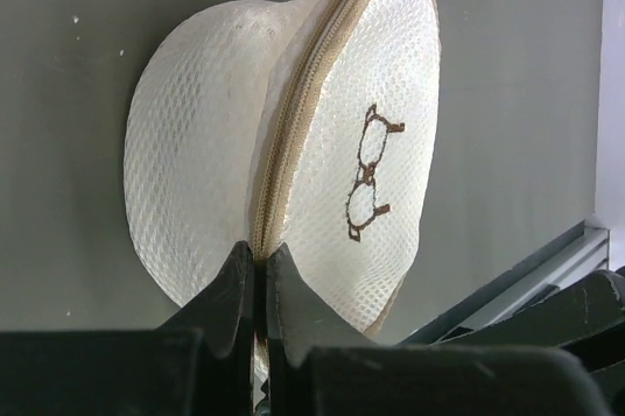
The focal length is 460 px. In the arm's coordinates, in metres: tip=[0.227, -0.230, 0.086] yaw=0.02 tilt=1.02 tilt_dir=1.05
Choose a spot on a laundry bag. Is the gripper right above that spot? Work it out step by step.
Laundry bag: pixel (281, 120)
Going straight down, the gripper lands at: (156, 229)
Gap right in the picture ≈ -0.012 m (as if seen from straight overhead; perspective puts the point's pixel right of the landing spot)
Gap up in the picture ≈ 0.040 m
Picture right, in the arm's axes = (cos(yaw), sin(yaw)) = (cos(0.02), sin(0.02)) = (1.000, 0.020)
Picture up, in the arm's axes = (-sin(yaw), cos(yaw)) = (-0.020, 1.000)
Move = gap right × picture right + gap up × picture up = -0.012 × (1.000, 0.020) + 0.040 × (-0.020, 1.000) = (-0.013, 0.040) m
Target = tip + move = (0.227, -0.230) + (-0.013, 0.040) = (0.214, -0.190) m
Distance to move = √((-0.013)² + 0.040²) = 0.042 m
Lined up (within 0.02 m)? 0.042 ≥ 0.02, so no
